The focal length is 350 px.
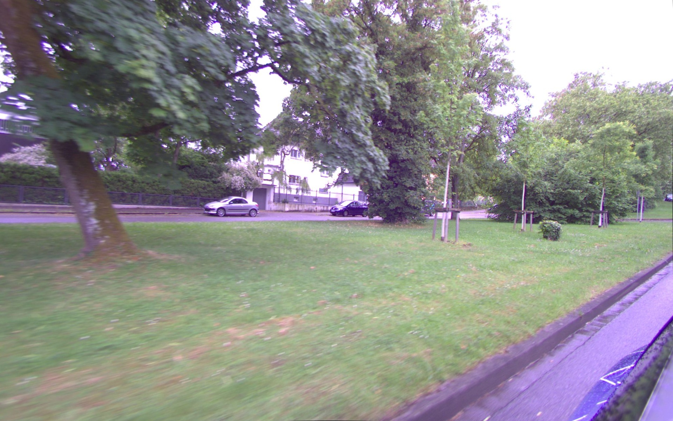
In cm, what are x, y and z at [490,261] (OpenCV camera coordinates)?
(355, 118, 779)

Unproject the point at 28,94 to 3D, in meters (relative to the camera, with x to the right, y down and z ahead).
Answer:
(-3.86, -1.37, 4.43)

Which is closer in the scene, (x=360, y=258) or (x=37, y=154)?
(x=360, y=258)

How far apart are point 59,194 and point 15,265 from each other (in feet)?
65.4

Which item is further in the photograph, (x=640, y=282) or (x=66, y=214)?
(x=66, y=214)

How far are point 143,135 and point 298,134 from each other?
13.2 meters

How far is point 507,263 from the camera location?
7636 millimetres

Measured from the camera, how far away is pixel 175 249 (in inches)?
294

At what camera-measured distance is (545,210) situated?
27.2 meters

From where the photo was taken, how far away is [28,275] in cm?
492

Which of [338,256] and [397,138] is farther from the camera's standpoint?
[397,138]

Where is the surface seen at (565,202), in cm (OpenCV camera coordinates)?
(1863, -34, 2772)

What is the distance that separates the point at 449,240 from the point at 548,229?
5.59m

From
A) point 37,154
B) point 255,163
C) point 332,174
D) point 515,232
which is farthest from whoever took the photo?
point 255,163

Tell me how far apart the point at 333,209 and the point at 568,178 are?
1905 centimetres

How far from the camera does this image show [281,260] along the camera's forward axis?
24.2 feet

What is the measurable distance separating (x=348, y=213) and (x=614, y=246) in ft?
72.6

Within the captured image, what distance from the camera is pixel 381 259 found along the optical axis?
7429 millimetres

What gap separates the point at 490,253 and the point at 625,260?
10.2 ft

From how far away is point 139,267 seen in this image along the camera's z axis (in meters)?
5.71

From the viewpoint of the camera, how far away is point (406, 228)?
53.4ft

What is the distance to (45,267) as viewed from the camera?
5307 millimetres

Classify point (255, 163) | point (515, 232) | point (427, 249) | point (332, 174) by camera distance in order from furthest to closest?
1. point (255, 163)
2. point (515, 232)
3. point (427, 249)
4. point (332, 174)
